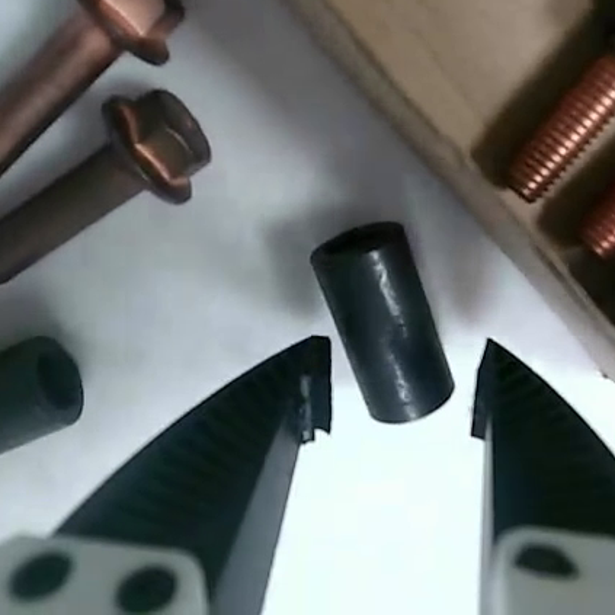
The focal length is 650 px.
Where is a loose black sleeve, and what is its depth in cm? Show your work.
Location: (381, 311)
Edges: (352, 229), (415, 419)
Size in pixels = √((415 − 352)² + (419 − 229)²) = 200 px
Actual size ≈ 3.8 cm
Depth = focal length × actual size ÷ size in pixels = 650 × 3.8 ÷ 200 = 12.3 cm
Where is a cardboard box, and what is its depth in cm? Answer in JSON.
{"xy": [474, 18], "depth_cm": 11.7}
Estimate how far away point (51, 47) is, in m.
0.11
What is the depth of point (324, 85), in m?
0.12
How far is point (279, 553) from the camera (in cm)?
14.8
